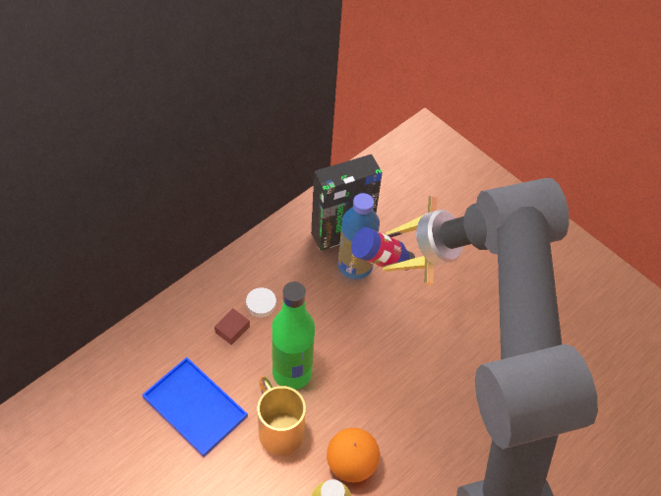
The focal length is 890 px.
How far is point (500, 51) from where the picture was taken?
2870 mm

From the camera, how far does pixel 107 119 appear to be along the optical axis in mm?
1439

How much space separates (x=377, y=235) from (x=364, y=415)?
0.266m

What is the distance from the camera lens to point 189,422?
128.6 cm

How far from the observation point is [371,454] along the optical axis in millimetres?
1211

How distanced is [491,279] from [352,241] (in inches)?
10.77

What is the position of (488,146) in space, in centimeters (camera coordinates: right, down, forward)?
(46.9, -30.2, 263.6)

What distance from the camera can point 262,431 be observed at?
1.230 meters

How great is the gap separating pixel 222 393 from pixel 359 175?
0.385 metres

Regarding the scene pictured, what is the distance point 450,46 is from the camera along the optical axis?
2872 mm

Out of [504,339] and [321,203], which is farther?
[321,203]

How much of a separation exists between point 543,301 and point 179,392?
59.5cm

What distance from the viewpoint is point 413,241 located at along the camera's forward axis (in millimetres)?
1492

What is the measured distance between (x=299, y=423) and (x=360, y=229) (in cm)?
30.0

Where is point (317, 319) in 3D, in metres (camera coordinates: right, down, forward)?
(-0.021, 0.112, 1.397)

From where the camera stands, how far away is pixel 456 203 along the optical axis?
1.542 meters

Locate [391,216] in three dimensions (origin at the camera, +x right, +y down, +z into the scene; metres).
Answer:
(0.105, -0.055, 1.520)

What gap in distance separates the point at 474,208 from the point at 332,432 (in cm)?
38.8

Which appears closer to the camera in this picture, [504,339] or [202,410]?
[504,339]

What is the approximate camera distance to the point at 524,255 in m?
1.028
